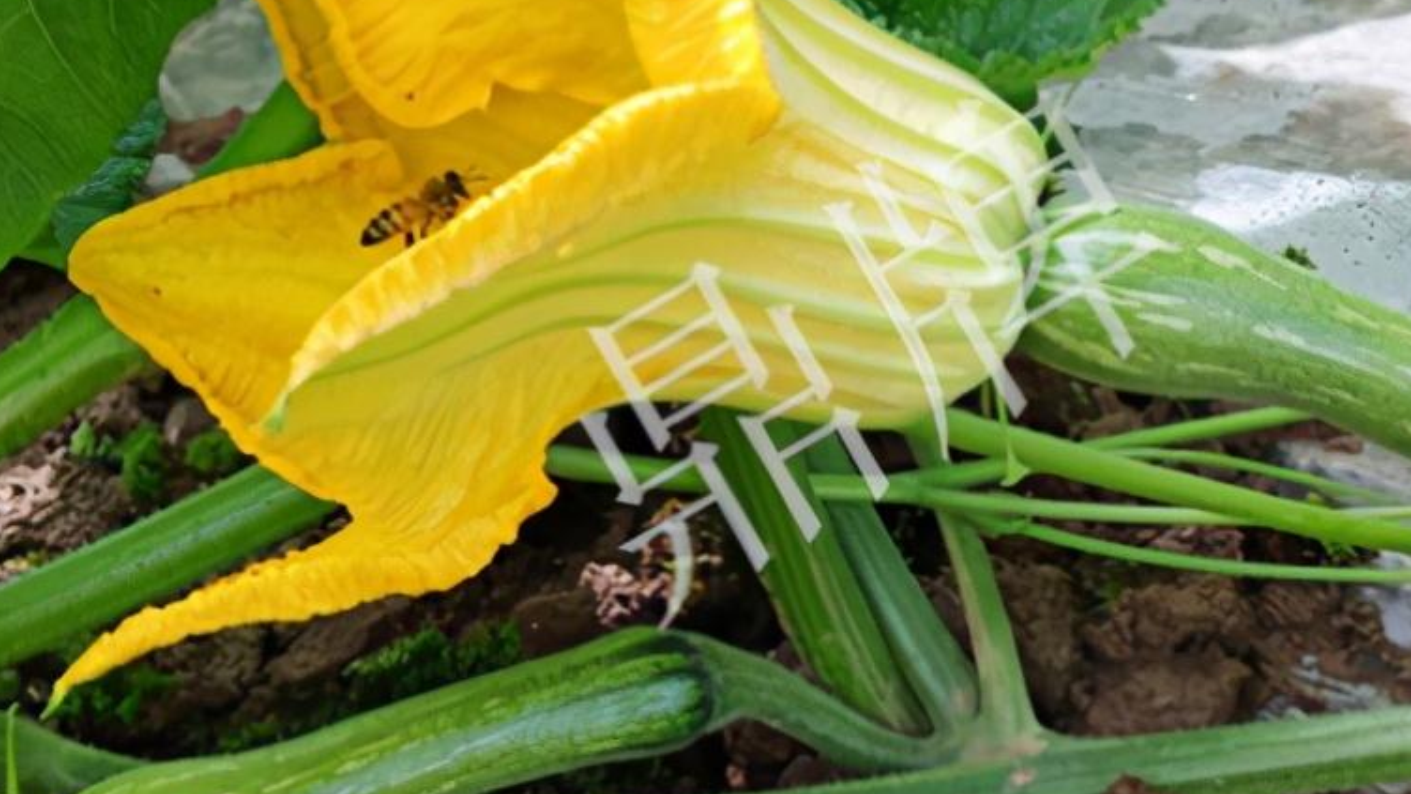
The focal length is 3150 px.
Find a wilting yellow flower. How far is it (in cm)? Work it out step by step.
Location: (554, 147)
Opposite edges: (293, 81), (1016, 299)
Size in pixels = √((1016 - 293)² + (299 - 81)²) = 755 px
Physical size ≈ 9.0 cm
Depth = focal length × physical size / size in pixels = 3150 × 9.0 / 755 = 37.5 cm
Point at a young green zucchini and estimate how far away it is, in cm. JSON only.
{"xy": [363, 779], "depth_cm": 45.1}
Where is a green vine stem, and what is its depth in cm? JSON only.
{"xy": [1154, 763], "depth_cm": 48.4}
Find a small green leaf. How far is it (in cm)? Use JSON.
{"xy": [1004, 4], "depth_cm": 41.3}
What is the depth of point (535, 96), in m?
0.397
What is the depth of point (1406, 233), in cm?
62.8
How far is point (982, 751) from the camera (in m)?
0.491
